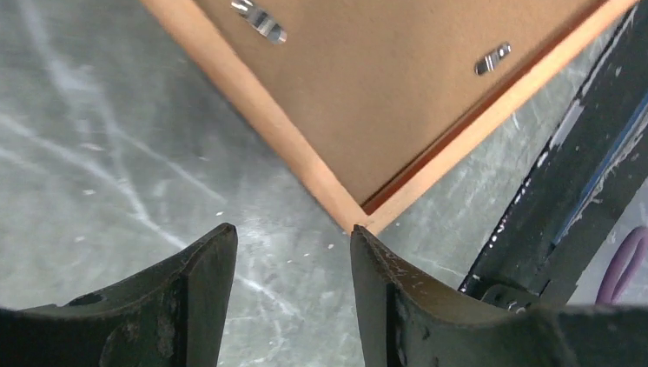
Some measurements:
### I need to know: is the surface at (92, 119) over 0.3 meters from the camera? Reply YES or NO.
NO

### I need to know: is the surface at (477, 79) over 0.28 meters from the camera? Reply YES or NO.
NO

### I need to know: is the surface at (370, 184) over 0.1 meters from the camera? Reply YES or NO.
YES

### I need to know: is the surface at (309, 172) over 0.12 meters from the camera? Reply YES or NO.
YES

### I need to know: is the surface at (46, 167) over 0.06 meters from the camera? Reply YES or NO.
YES

